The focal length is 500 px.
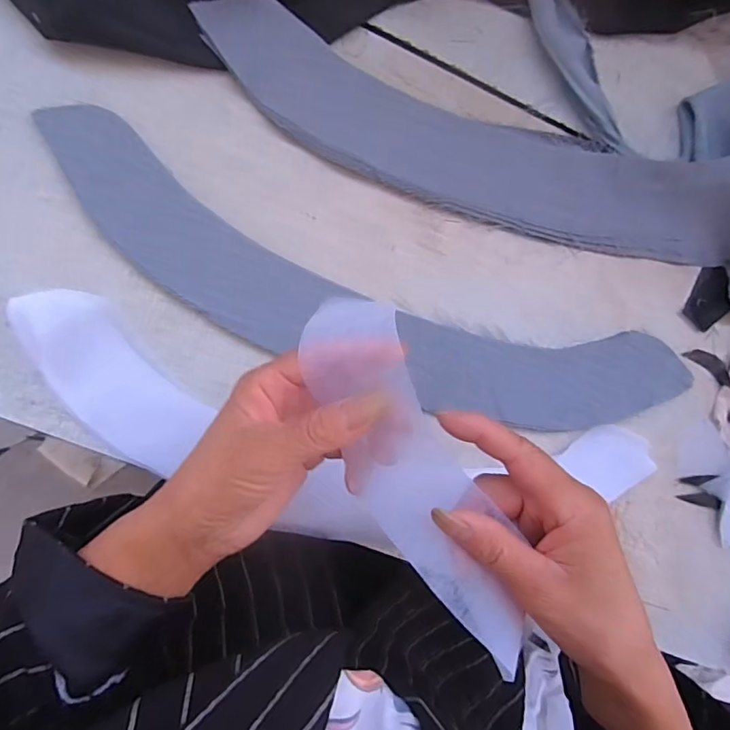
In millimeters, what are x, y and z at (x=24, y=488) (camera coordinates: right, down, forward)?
(-481, 175, 706)

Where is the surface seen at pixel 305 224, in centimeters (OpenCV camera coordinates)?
(-4.1, -9.6, 34.3)

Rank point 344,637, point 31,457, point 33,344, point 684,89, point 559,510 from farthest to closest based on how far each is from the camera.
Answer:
point 31,457 > point 684,89 > point 33,344 > point 344,637 > point 559,510

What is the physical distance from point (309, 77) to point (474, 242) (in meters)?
0.16

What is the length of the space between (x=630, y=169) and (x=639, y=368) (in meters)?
0.15

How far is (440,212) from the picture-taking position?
359 millimetres

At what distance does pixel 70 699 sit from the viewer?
0.770ft

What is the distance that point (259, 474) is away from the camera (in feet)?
0.72

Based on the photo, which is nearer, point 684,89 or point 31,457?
point 684,89

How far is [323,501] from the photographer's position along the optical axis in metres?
0.34

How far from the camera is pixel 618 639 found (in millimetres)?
220

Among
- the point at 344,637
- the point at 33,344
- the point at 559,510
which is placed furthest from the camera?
the point at 33,344

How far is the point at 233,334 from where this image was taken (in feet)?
1.09

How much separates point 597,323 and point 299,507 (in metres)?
0.26

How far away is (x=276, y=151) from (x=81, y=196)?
129 mm

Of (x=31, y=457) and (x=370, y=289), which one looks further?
(x=31, y=457)

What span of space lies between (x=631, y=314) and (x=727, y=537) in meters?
0.19

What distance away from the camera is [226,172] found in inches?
13.16

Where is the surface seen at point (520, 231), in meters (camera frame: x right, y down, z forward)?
(0.114, -0.098, 0.366)

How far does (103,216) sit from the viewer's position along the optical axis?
321 mm

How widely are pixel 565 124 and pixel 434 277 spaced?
0.15 m

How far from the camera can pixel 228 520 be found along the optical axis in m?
0.23

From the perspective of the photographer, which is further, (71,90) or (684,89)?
(684,89)
